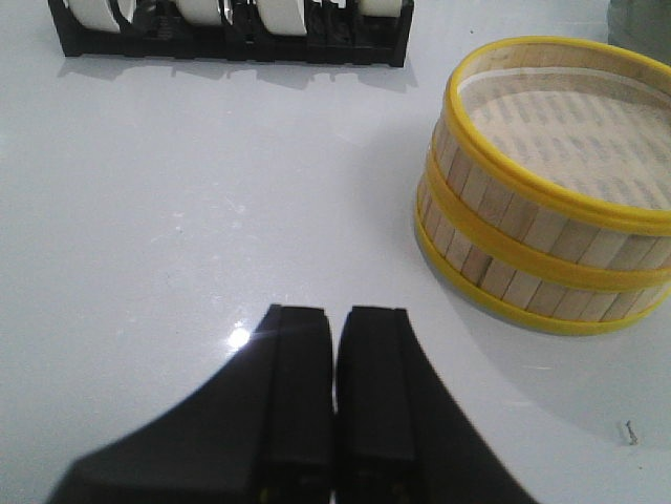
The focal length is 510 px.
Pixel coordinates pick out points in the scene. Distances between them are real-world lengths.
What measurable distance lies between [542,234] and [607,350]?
12.3cm

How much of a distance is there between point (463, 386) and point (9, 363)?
0.304m

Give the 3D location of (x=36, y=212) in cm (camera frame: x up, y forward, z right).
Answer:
(1.3, 43.2, -25.0)

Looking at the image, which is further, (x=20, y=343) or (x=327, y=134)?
(x=327, y=134)

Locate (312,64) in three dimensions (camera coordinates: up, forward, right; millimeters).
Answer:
(202, 634, -29)

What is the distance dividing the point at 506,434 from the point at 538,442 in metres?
0.020

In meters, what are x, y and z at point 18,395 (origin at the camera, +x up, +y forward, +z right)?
(-0.105, 0.328, -0.201)

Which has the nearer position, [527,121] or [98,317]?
[98,317]

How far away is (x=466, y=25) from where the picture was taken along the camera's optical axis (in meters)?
0.736

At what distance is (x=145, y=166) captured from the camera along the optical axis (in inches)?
19.04

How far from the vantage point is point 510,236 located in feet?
1.142

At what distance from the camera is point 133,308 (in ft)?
1.237

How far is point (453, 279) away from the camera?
1.342ft

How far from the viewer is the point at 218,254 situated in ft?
1.371

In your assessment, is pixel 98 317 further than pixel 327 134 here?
No

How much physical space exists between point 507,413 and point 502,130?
0.683 ft

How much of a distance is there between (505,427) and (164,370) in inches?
9.02

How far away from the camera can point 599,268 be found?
0.335m

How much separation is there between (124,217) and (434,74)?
1.336 ft

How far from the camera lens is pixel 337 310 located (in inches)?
15.37

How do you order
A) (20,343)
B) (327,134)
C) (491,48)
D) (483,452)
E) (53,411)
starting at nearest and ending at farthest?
1. (483,452)
2. (53,411)
3. (20,343)
4. (491,48)
5. (327,134)

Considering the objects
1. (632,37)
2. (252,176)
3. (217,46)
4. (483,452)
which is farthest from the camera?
(632,37)

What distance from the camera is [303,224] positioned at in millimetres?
449
